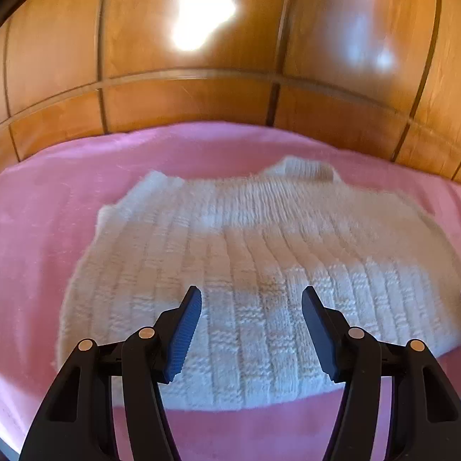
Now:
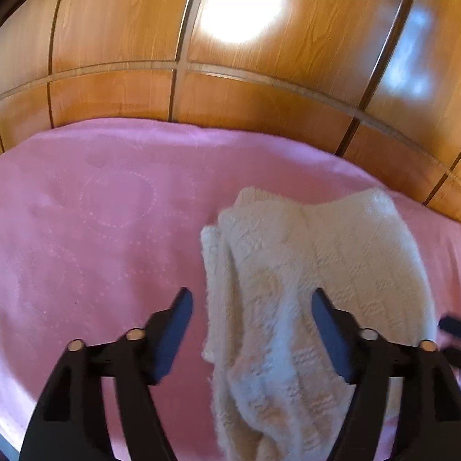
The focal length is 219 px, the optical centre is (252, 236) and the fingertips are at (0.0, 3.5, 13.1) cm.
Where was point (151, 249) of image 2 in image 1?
[60, 237]
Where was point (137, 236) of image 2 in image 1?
[53, 230]
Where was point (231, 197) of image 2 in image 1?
[129, 185]
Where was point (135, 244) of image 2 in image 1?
[50, 236]
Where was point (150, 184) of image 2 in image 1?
[70, 189]
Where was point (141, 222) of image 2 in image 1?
[57, 219]
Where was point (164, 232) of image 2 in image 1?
[71, 223]
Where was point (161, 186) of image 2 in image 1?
[78, 189]
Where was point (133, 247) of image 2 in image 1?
[49, 238]
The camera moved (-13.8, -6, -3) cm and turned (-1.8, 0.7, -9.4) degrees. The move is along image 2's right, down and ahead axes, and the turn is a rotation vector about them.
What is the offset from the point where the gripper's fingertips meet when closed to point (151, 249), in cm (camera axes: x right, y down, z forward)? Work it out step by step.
Same point in image 1: (60, 237)
Lens distortion: too large to triangulate
Depth by eye: about 23.0 cm
Right of the camera: about -11.5 cm
Down from the camera: about 1.5 cm
Offset = (right, down, depth) - fingertips = (-11.5, 1.5, 23.0) - (0.0, 3.5, 13.1) = (-11.5, -2.0, 9.9) cm
Would closing now pinch that exact spot? no
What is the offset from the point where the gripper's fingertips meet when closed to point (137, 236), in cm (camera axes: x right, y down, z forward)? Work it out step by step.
Same point in image 1: (53, 230)
Lens distortion: too large to triangulate
Depth by eye: about 23.4 cm
Right of the camera: about -13.6 cm
Down from the camera: about 0.1 cm
Offset = (right, down, depth) - fingertips = (-13.6, 0.1, 23.4) - (0.0, 3.5, 13.1) = (-13.6, -3.4, 10.3) cm
Would closing now pinch that exact spot? no
